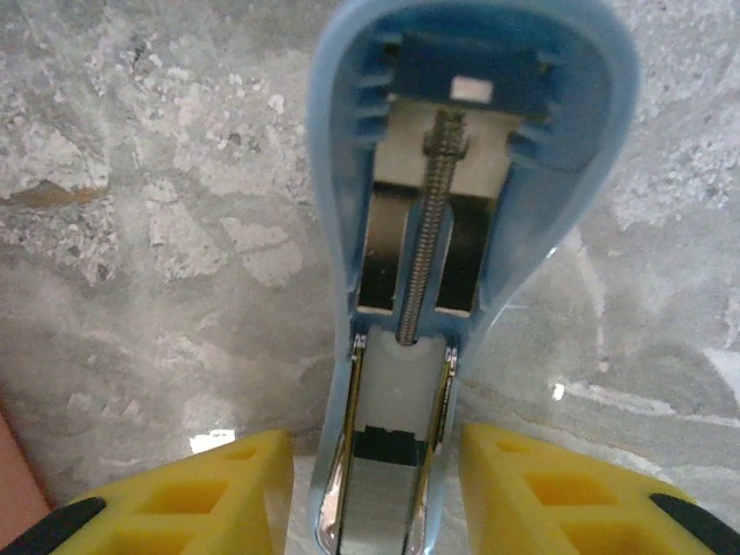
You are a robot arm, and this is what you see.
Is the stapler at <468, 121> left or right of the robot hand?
right

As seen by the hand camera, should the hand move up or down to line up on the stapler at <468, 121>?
up

